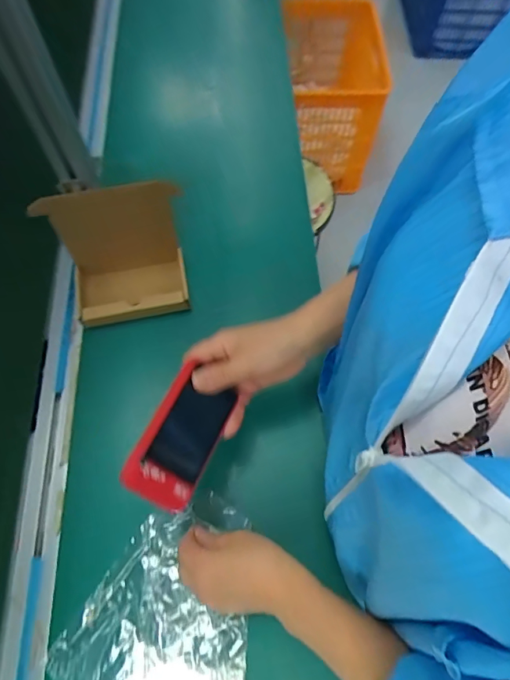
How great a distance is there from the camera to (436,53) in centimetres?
235.2

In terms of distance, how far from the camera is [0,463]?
0.775 m

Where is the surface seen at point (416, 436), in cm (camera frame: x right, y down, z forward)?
(7.8, 4.6, 20.7)

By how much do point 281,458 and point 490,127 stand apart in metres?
0.390

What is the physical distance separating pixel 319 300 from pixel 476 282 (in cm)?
23.0

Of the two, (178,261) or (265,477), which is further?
(178,261)

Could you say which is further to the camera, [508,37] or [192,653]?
[192,653]

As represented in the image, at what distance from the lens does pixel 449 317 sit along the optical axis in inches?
7.18

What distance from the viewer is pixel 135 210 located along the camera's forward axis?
0.503 m

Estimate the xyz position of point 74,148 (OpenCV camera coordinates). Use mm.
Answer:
(-239, -254, 573)

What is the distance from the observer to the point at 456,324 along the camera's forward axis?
181mm

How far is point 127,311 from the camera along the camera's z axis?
0.524m

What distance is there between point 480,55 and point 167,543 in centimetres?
45.8

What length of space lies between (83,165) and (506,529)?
0.646 metres

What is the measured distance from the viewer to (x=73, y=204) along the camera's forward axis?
472 millimetres

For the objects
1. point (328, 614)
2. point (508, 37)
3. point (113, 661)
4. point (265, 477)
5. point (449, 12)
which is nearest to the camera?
point (508, 37)

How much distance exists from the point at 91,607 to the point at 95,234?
397mm

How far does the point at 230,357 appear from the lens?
15.25 inches

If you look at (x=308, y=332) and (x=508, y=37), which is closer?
(x=508, y=37)

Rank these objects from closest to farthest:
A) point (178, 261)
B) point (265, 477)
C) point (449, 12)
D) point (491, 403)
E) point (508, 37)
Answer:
1. point (491, 403)
2. point (508, 37)
3. point (265, 477)
4. point (178, 261)
5. point (449, 12)

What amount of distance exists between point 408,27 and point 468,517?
2.719 metres

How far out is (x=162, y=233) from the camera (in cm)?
54.5

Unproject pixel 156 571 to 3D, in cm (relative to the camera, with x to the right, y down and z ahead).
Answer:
(-9.6, 22.7, 42.3)
